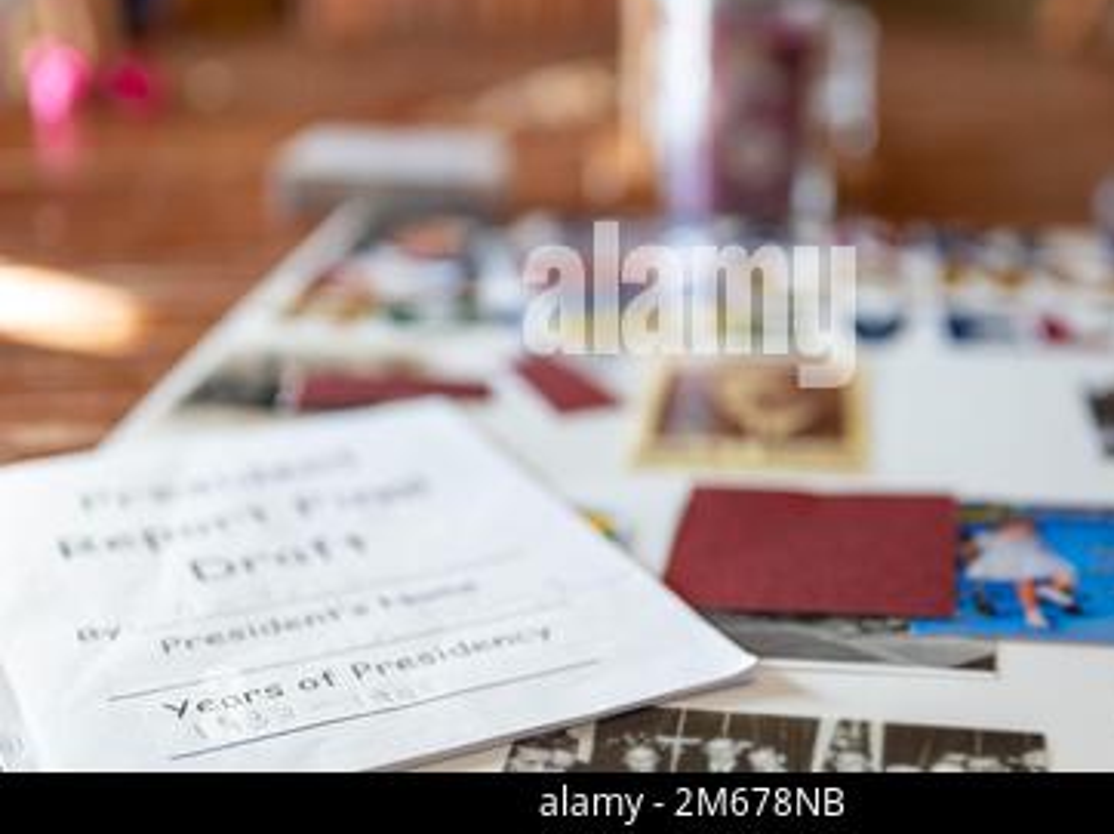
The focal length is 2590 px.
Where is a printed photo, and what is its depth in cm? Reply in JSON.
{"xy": [770, 746], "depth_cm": 75.5}
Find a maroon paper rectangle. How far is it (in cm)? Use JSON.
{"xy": [817, 555], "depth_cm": 86.4}
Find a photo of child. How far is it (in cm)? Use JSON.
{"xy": [1072, 580], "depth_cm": 84.5}
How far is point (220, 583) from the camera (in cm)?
82.2
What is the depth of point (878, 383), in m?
1.025
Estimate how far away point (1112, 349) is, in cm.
106.6
